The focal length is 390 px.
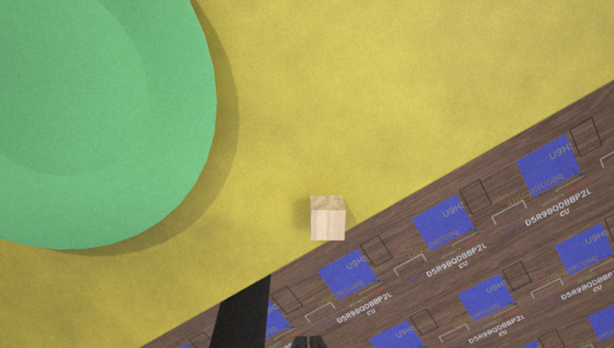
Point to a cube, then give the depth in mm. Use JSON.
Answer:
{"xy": [327, 218], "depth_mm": 257}

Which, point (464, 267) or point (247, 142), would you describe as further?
point (464, 267)

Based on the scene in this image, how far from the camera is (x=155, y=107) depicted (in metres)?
0.243

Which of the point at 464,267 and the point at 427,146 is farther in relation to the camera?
the point at 464,267

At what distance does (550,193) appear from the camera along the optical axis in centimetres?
117.7

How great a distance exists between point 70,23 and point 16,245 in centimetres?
16.8

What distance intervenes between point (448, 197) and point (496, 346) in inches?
25.24

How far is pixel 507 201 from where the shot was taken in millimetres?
1182

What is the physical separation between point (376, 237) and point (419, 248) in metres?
0.146

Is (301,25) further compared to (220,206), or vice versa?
(220,206)

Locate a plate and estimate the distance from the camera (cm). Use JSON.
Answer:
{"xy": [95, 116], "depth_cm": 24.6}

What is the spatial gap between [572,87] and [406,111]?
10.7 cm

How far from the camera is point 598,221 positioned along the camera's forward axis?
121.7 centimetres

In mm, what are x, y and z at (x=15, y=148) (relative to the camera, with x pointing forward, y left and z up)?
(252, 189, 17)

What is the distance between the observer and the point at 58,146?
25.3cm

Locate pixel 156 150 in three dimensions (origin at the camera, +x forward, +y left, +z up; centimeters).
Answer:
(25.0, 9.7, 1.5)

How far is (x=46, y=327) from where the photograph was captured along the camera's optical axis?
31.1 cm

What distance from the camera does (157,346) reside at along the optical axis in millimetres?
1350

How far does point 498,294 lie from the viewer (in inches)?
51.59
